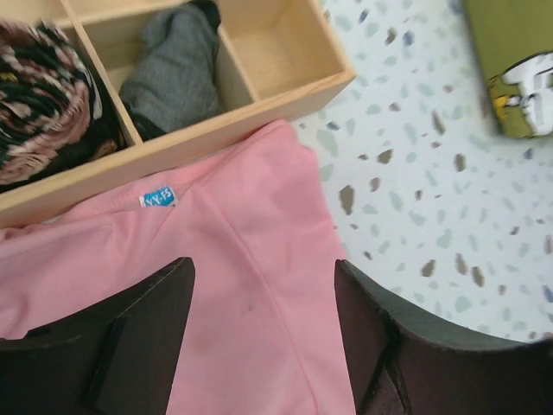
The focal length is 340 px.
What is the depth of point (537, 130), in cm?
33.5
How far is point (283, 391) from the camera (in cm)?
23.5
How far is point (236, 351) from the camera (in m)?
0.228
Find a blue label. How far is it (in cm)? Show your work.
Position in the image: (164, 196)
Endpoints: (141, 196), (175, 196)
Apparent span = 175 − 141 = 34 px
Real span ≈ 2.2 cm
Distance from the camera = focal length × real span ÷ apparent span = 340 × 2.2 ÷ 34 = 22.0 cm
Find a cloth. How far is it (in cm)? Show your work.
Position in the image: (168, 94)
Endpoints: (133, 71), (214, 69)
Apparent span = √((214 − 133)² + (71 − 69)²) = 81 px
Real span ≈ 4.8 cm
Distance from the camera = focal length × real span ÷ apparent span = 340 × 4.8 ÷ 81 = 20.1 cm
